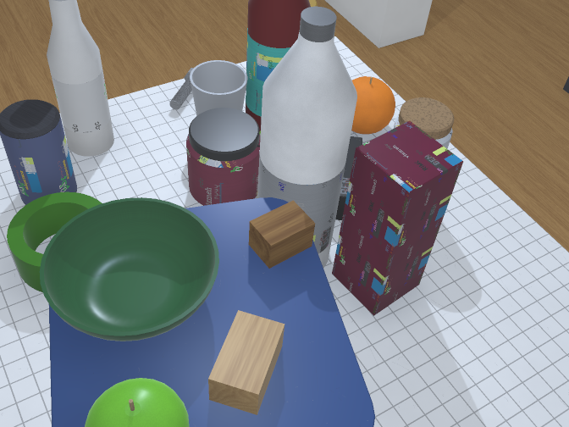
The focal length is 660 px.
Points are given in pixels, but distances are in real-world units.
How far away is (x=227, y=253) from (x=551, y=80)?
206.6cm

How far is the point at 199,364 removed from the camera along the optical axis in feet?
1.562

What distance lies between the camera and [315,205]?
0.660 m

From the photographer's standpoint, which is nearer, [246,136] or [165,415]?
[165,415]

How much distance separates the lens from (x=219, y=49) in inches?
89.98

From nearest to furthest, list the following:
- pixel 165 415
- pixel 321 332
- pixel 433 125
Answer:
pixel 165 415
pixel 321 332
pixel 433 125

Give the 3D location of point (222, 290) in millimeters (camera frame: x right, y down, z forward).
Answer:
(-49, 61, 521)

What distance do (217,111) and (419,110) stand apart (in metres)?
0.239

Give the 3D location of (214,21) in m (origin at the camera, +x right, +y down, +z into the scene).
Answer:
(-0.254, -0.699, 2.403)

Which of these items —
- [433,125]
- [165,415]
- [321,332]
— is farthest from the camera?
[433,125]

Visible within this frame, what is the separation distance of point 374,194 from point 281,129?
11.0 centimetres

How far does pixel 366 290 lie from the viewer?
713mm

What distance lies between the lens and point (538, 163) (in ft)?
6.529

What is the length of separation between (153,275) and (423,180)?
25.2 centimetres

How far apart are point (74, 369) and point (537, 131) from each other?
6.319 ft

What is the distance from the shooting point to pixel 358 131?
907 millimetres

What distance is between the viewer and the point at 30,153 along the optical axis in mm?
724

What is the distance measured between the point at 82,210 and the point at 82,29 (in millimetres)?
207

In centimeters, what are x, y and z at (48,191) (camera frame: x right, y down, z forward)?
(-27.4, -2.6, 77.0)

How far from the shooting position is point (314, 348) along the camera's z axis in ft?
1.610

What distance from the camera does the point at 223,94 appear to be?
81.0 centimetres

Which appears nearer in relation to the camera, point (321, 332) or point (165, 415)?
point (165, 415)
